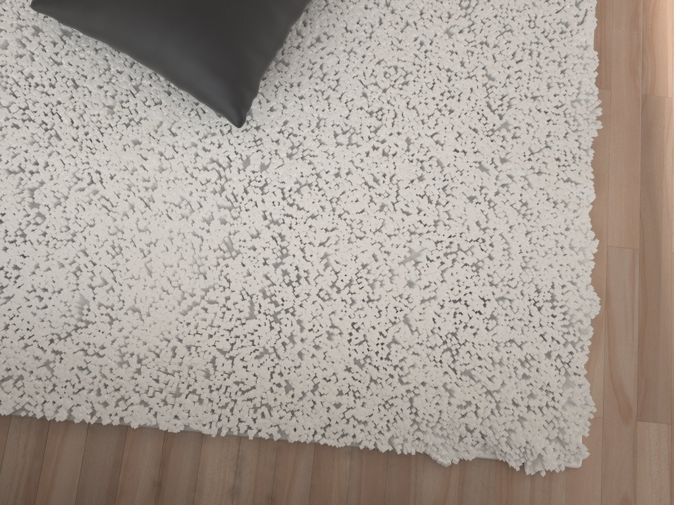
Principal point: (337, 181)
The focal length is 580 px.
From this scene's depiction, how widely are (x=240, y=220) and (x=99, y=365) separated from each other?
447 mm

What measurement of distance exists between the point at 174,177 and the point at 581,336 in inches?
41.4

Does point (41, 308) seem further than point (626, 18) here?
No

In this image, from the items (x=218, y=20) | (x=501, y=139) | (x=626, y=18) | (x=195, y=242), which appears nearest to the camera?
(x=218, y=20)

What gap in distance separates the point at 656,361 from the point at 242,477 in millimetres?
1033

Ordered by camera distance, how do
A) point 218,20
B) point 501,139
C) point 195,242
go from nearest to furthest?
1. point 218,20
2. point 195,242
3. point 501,139

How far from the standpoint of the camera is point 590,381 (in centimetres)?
141

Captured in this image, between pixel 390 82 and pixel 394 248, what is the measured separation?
1.36 ft

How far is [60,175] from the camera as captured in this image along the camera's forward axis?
4.45 ft

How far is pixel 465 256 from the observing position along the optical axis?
4.60ft

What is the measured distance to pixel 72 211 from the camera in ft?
4.42

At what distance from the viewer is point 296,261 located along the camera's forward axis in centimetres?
137

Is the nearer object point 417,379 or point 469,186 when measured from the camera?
point 417,379

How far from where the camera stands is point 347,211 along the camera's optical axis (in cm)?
141

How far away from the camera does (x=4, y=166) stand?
4.44 ft

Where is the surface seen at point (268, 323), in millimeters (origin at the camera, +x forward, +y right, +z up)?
(1340, -159, -329)

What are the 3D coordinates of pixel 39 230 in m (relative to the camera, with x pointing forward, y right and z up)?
(1.33, -0.69, -0.11)

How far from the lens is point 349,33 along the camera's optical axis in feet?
4.83

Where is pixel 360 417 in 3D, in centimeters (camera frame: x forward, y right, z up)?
(132, 5, -54)

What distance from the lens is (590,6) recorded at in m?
1.54

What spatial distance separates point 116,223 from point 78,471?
552mm

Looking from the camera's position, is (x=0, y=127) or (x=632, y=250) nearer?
(x=0, y=127)

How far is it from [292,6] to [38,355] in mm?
968
